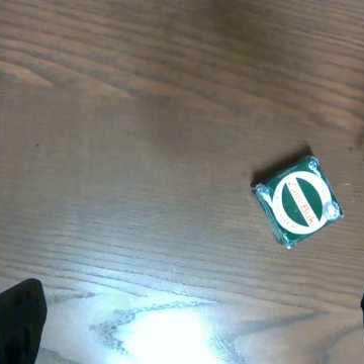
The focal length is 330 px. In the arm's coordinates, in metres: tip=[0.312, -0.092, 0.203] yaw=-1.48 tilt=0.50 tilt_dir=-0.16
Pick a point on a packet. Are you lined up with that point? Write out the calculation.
Packet: at (298, 198)
Where the gripper would land: (171, 225)
Error right in the image ≈ 0.110 m
Error up in the image ≈ 0.026 m
Image right, in the arm's axes = (cos(yaw), sin(yaw)) = (cos(-1.48), sin(-1.48)) = (0.091, -0.996)
Image up, in the arm's axes = (-sin(yaw), cos(yaw)) = (0.996, 0.091)
Move = error right × image right + error up × image up = 0.110 × (0.091, -0.996) + 0.026 × (0.996, 0.091) = (0.036, -0.107) m
New position = tip + move = (0.312, -0.092) + (0.036, -0.107) = (0.348, -0.199) m
Length of the move = √(0.036² + (-0.107)²) = 0.113 m
Lined up (within 0.02 m)? 0.113 ≥ 0.02, so no
